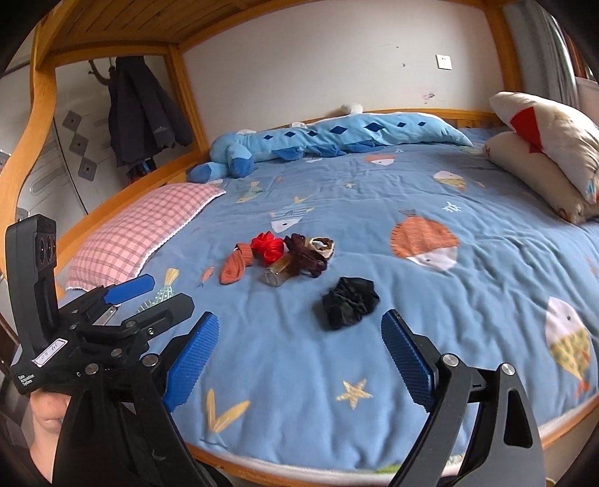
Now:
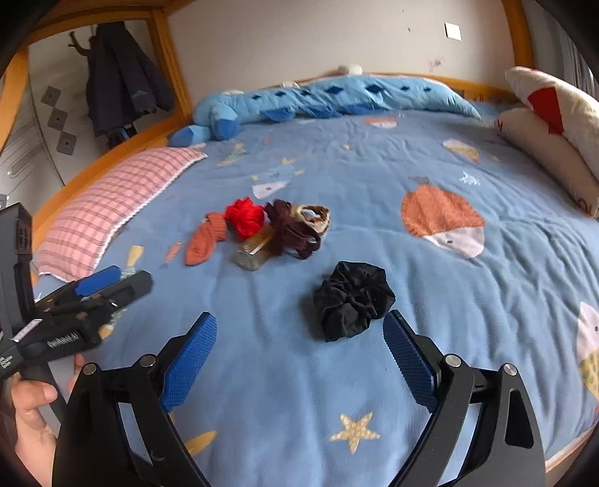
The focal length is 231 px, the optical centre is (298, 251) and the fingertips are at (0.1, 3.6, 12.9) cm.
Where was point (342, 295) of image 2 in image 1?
[343, 298]
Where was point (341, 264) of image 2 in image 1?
[342, 279]
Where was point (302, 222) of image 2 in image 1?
[313, 250]
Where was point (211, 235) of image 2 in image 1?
[242, 261]
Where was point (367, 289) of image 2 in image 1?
[360, 294]
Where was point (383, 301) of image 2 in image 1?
[370, 301]
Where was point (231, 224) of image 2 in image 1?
[257, 252]
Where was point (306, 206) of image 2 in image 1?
[316, 238]
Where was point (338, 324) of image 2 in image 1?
[339, 317]
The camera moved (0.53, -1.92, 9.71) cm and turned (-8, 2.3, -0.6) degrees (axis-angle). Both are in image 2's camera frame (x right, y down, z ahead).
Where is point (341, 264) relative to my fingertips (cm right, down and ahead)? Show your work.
Same point in image 1: (342, 279)
Lens distortion: small
Without the rotation = (342, 279) rotated by (8, -2.3, 0.6) degrees = (332, 247)
Shift in y = 247 - 264 = -17 px
Pixels from centre = 247 - 251 = -4 px
Depth = (focal length * move down - pixels from centre * move ahead) / shift = (231 * (-1.92) - (-4) * 9.71) / (-17) = (-443.52 - (-38.84)) / (-17) = -404.68 / (-17) = 23.8 cm
Right of the camera = (x - centre x) * depth / focal length = (341 - 298) * 23.8 / 231 = 4.4 cm
Down from the camera = (y - centre y) * depth / focal length = (264 - 251) * 23.8 / 231 = 1.3 cm
Offset = (right, down, depth) - fingertips = (4.4, 1.3, 23.8) - (0.1, 3.6, 12.9) = (4.3, -2.3, 10.9) cm
Is that point where the fingertips would close? no
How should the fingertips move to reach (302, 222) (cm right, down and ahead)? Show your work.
Same point in image 1: (313, 250)
Lens distortion: small
Without the rotation = (313, 250) rotated by (8, -2.3, 0.6) degrees = (304, 218)
Shift in y = 218 - 222 = -4 px, too small to triangulate
Depth by eye ~ 27.0 cm
Right of the camera = (x - centre x) * depth / focal length = (302 - 298) * 27.0 / 231 = 0.5 cm
Down from the camera = (y - centre y) * depth / focal length = (222 - 251) * 27.0 / 231 = -3.4 cm
Offset = (right, down, depth) - fingertips = (0.5, -3.4, 27.0) - (0.1, 3.6, 12.9) = (0.4, -7.0, 14.1) cm
Is that point where the fingertips would close? no
